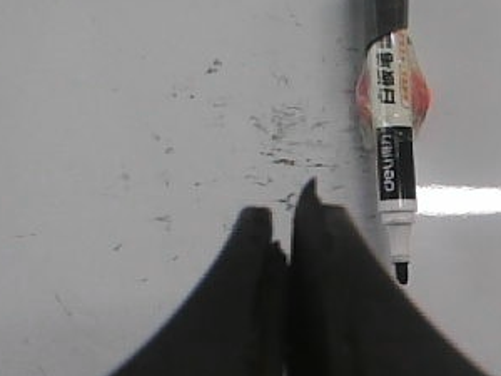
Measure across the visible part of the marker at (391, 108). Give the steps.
True span ≈ 2.8 cm
Endpoints: (362, 113), (429, 102)
Span in pixels = √((429 − 362)² + (113 − 102)²) = 68 px
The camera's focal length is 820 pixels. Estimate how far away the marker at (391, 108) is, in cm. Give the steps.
Distance from the camera = focal length × true span ÷ span in pixels = 820 × 2.8 ÷ 68 = 33.8 cm
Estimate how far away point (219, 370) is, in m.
0.075
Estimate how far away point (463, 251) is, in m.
0.327
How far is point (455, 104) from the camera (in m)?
0.340
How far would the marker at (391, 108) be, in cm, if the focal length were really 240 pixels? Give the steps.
Distance from the camera = focal length × true span ÷ span in pixels = 240 × 2.8 ÷ 68 = 9.9 cm
